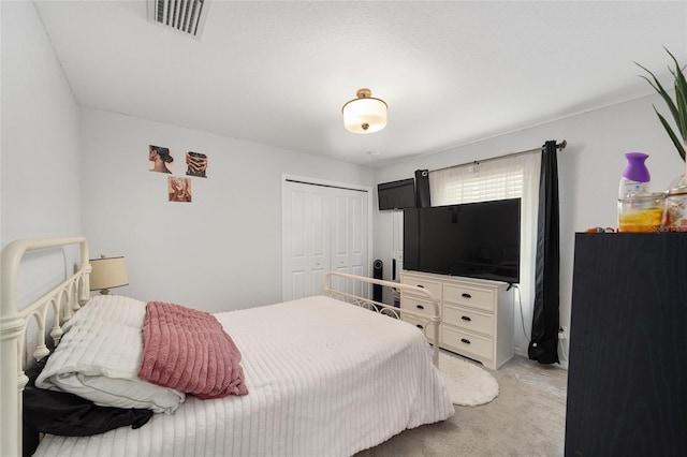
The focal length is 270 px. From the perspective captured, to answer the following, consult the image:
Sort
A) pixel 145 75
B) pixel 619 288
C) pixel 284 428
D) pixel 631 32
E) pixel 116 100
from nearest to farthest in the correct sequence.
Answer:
pixel 619 288
pixel 284 428
pixel 631 32
pixel 145 75
pixel 116 100

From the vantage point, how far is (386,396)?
59.4 inches

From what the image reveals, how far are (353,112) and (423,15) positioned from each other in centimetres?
65

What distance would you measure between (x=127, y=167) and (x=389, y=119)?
245 centimetres

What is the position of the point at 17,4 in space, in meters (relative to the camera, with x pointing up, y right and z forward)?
(0.89, -1.30, 1.06)

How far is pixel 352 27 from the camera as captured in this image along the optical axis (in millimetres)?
1377

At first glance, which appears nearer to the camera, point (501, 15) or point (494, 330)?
point (501, 15)

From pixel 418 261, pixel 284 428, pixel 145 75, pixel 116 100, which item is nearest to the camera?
pixel 284 428

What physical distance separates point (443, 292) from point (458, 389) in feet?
3.28

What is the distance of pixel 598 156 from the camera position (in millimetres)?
2361

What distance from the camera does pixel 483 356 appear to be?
2611mm

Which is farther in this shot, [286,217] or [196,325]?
[286,217]

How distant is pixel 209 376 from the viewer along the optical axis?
106 centimetres

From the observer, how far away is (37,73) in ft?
4.19

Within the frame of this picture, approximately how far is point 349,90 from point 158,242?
7.39 feet

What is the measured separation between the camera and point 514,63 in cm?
169

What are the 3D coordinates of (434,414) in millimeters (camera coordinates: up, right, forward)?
(-1179, 574, 1691)

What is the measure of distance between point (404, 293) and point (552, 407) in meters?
1.64

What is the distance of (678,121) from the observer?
0.81 meters

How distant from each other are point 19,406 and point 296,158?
125 inches

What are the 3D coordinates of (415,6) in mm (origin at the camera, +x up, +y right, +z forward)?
(1047, 342, 1262)

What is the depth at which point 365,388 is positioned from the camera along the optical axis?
1.41m
